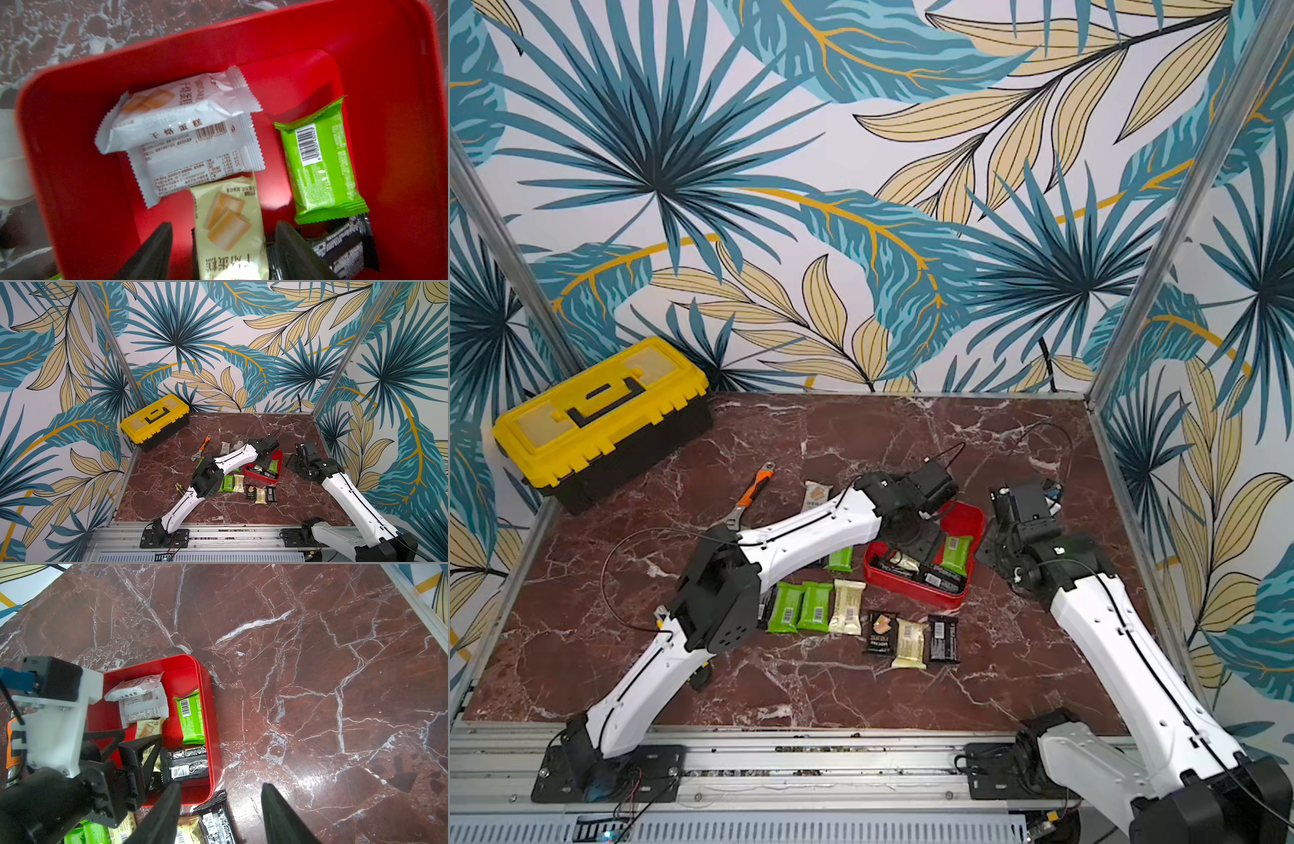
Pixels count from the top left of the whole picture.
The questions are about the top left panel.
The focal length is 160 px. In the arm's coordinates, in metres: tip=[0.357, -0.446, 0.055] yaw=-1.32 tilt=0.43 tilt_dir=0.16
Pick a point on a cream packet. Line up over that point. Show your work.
Cream packet: pixel (233, 257)
Going straight down, the gripper lands at: (223, 221)
Error right in the picture ~ 0.006 m
Error up in the picture ~ -0.020 m
Picture right, in the arm's axes = (cos(yaw), sin(yaw)) = (cos(-1.32), sin(-1.32)) = (0.248, -0.969)
Picture up, in the arm's axes = (-sin(yaw), cos(yaw)) = (0.969, 0.248)
Move = error right * picture right + error up * picture up = 0.006 * (0.248, -0.969) + (-0.020) * (0.969, 0.248) = (-0.018, -0.011) m
New position = tip + move = (0.357, -0.446) + (-0.018, -0.011) = (0.339, -0.457) m
Distance to move = sqrt((-0.018)**2 + (-0.011)**2) = 0.021 m
Lined up to begin with (within 0.02 m)? 0.021 >= 0.02, so no
